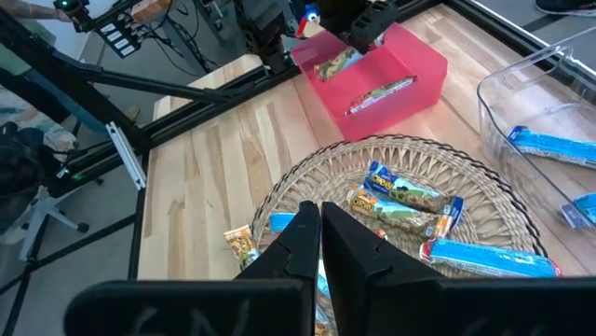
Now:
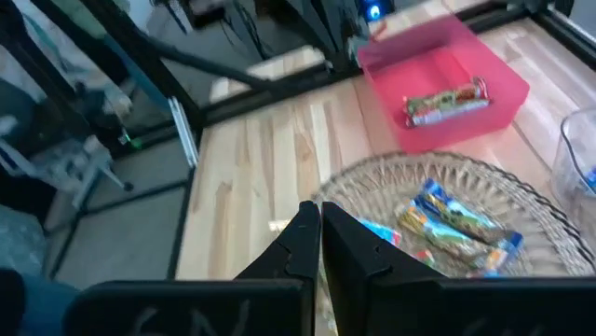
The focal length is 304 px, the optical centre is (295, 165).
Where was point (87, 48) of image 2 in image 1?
[14, 87]
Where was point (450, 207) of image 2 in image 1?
[396, 185]
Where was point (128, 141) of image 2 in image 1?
[66, 175]
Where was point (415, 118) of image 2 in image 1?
[353, 106]
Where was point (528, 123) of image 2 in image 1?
[455, 96]
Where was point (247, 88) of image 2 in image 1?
[190, 103]
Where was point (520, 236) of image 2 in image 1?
[461, 200]
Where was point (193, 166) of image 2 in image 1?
[141, 189]
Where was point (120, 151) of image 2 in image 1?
[61, 188]
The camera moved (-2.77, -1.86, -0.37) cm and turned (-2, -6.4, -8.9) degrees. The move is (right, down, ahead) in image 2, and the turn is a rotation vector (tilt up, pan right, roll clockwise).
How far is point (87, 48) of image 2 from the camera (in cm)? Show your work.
In image 1: (14, 87)
Lens distortion: small
Without the rotation = (14, 87) rotated by (2, 6.4, 8.9) degrees = (83, 46)
Parallax in x = 83 − 87 = -4 px, too small to triangulate
Estimated depth ≈ 277.0 cm
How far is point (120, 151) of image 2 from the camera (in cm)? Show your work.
In image 1: (61, 188)
Lens distortion: small
Without the rotation = (61, 188) rotated by (2, 6.4, 8.9) degrees = (111, 145)
Parallax in x = 111 − 120 = -9 px, too small to triangulate
Estimated depth ≈ 79.7 cm
